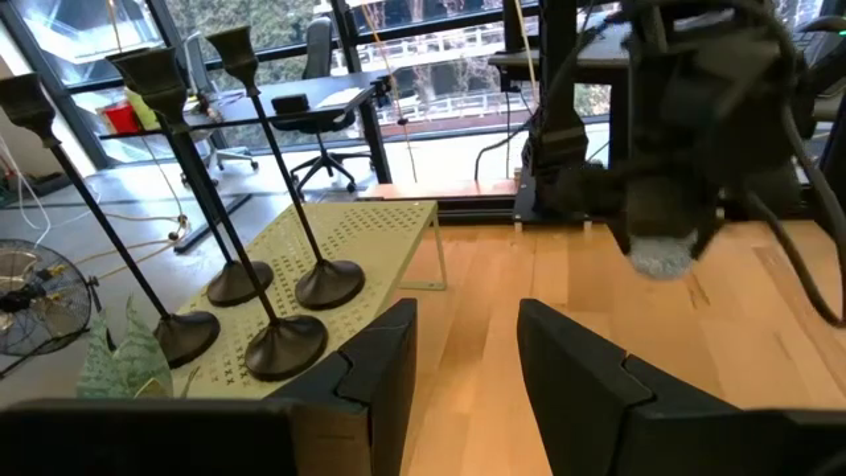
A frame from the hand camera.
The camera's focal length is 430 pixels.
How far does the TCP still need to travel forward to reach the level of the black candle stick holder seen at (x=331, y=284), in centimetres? Approx. 27.0 centimetres
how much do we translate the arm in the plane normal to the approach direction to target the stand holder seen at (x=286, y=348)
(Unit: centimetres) Left 12.3 centimetres; down 14.0 centimetres
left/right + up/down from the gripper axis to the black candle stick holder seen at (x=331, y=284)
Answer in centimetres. Left 10.2 centimetres; down 12.0 centimetres
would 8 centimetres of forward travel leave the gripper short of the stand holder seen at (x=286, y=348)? Yes
